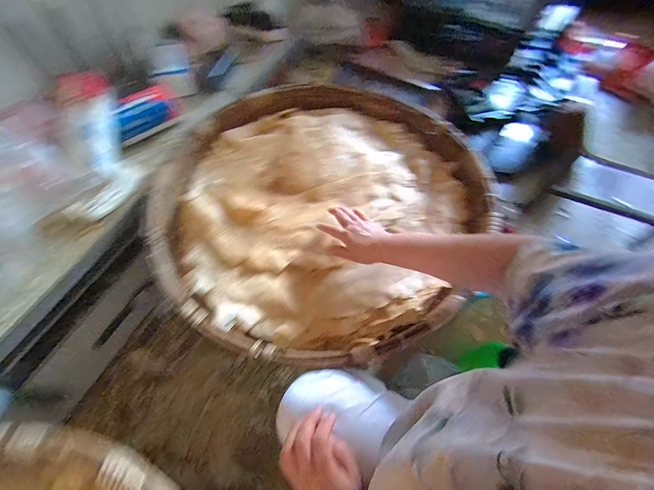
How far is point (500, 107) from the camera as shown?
123.7 centimetres

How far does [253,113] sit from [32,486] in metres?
0.778

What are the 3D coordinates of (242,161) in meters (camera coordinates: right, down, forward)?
(-0.213, -0.210, 0.748)

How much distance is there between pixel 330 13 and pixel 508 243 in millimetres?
1405

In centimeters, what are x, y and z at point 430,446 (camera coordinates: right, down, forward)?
(9.6, 18.6, 27.5)

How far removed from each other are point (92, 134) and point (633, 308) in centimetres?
87.3

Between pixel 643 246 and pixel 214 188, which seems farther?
pixel 643 246

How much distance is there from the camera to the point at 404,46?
127.0cm

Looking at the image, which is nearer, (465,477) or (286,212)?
(465,477)

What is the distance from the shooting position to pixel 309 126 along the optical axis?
0.785 metres

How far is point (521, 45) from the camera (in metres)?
1.324

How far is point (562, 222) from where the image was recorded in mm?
1064

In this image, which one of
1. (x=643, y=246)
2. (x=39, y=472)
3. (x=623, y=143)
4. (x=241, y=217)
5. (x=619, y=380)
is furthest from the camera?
(x=643, y=246)

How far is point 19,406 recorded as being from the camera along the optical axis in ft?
2.037

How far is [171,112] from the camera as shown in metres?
0.739

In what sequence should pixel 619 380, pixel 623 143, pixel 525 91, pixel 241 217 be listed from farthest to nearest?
pixel 525 91
pixel 623 143
pixel 241 217
pixel 619 380

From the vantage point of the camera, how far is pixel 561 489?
0.173m

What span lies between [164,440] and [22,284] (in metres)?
0.528

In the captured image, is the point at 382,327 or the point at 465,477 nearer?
the point at 465,477

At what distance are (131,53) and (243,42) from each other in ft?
1.062

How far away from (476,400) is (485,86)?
4.641 ft

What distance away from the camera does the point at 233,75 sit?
89.4 cm

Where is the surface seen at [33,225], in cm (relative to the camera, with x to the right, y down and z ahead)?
(-56.6, -3.8, 57.6)
